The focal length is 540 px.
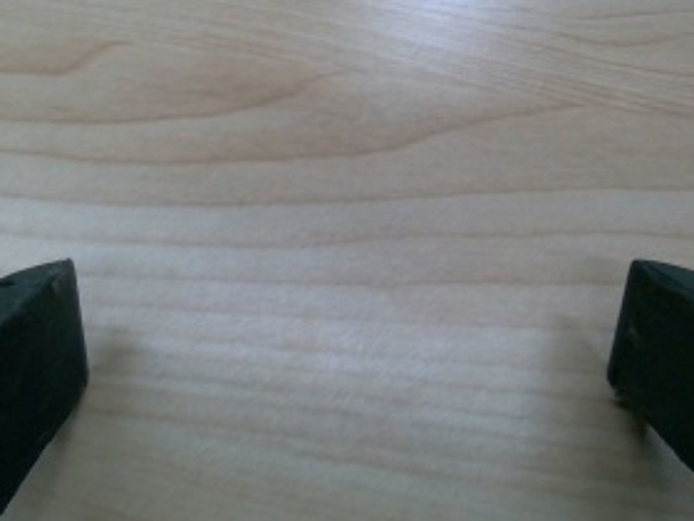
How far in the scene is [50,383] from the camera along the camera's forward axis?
7.1 centimetres

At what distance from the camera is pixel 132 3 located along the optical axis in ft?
0.438

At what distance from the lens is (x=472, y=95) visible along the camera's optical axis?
0.127 m

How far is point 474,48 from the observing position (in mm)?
134

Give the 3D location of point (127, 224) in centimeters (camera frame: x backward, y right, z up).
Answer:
(-10.7, -4.5, 0.7)

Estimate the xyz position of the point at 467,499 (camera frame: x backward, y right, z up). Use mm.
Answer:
(-90, 19, -39)

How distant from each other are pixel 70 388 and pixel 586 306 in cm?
9.3

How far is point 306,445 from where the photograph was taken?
0.091 meters

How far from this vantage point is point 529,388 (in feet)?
0.323

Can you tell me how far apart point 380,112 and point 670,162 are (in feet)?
0.209

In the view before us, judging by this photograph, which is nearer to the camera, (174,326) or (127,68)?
(174,326)

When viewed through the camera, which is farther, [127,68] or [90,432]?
[127,68]

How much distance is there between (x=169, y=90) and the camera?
122 millimetres

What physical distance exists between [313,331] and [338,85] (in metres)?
0.060

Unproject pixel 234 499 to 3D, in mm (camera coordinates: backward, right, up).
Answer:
(-87, -18, -39)

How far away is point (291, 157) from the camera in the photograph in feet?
0.381

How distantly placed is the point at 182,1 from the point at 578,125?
10.2cm

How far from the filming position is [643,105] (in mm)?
129

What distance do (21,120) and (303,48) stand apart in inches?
2.69

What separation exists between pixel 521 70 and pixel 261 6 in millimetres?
67

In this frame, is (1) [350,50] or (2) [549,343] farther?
(1) [350,50]
